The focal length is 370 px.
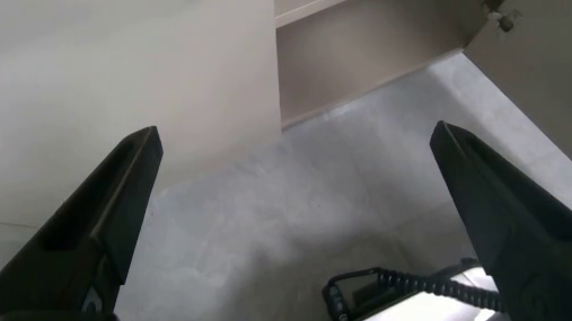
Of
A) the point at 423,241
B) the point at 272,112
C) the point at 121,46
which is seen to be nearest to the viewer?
the point at 121,46

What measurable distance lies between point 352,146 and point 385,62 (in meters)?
0.178

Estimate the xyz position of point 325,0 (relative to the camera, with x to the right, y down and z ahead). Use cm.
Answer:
(4.2, -17.3, 39.4)

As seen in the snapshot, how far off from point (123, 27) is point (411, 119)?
0.652m

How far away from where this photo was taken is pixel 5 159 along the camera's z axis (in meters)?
0.351

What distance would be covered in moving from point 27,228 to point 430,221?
2.295ft

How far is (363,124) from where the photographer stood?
2.560 feet

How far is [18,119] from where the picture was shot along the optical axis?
0.998 ft

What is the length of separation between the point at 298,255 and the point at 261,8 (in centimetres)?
50.7

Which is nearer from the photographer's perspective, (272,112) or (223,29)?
(223,29)

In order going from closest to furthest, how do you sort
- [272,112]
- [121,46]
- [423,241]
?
1. [121,46]
2. [272,112]
3. [423,241]

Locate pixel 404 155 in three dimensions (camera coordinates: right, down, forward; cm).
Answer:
(24.3, -1.0, 76.8)

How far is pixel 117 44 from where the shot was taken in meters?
0.274

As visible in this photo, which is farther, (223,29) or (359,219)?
(359,219)

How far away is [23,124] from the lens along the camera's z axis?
0.313m

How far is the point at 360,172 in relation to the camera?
75.4 cm

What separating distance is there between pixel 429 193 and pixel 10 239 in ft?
2.371

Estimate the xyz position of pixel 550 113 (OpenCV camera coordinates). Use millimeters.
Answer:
(441, -79, 626)

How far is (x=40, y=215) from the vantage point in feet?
1.694

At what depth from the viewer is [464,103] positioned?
80.3 cm

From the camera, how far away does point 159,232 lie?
2.304 feet

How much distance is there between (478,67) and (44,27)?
0.707 metres
